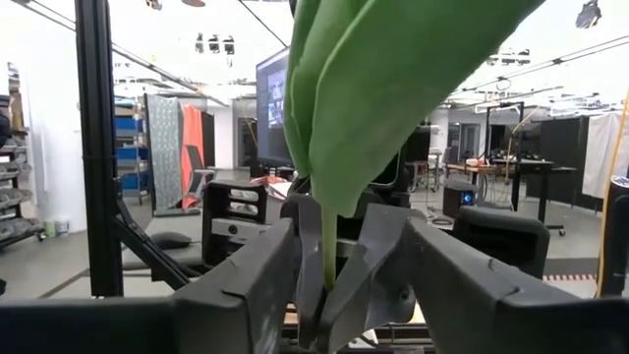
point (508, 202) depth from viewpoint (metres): 4.7
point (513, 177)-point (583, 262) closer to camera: point (583, 262)
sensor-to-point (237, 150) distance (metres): 5.1
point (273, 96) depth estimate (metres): 1.2
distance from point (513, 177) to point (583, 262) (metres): 1.4
